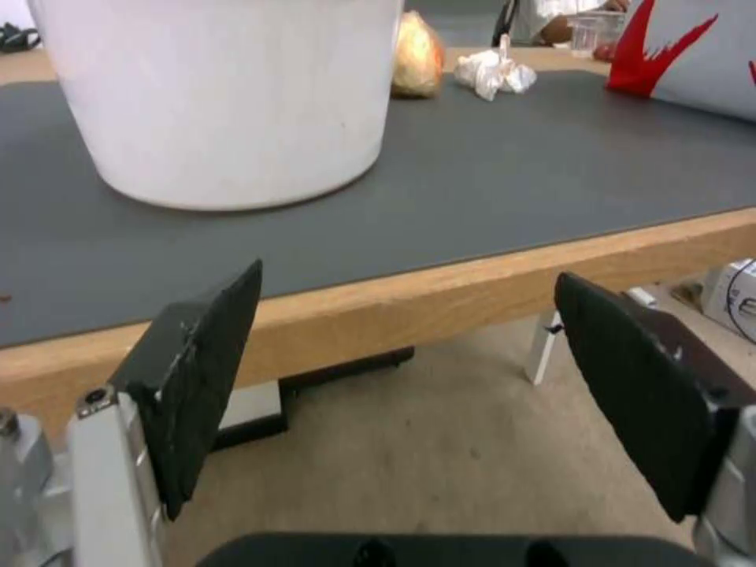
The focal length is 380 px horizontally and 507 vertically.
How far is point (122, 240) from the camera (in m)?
0.183
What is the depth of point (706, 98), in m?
0.423
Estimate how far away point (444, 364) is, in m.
1.307
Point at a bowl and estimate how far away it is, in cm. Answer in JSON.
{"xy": [227, 95], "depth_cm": 17.2}
